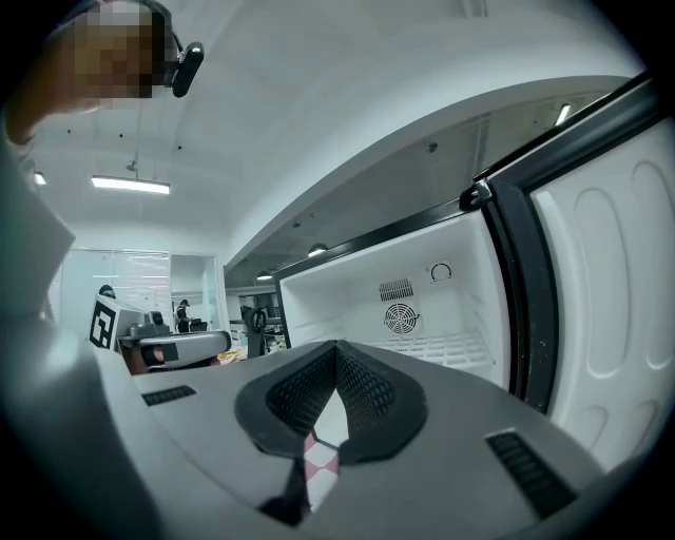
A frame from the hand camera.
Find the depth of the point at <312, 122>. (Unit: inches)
52.7 in.
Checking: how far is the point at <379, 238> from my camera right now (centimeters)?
21.2 cm.
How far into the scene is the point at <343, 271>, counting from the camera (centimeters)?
31.6 cm.
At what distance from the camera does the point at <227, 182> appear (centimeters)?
262.1 cm.
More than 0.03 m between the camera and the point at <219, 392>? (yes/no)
Yes.
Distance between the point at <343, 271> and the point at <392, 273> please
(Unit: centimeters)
15.9 cm.
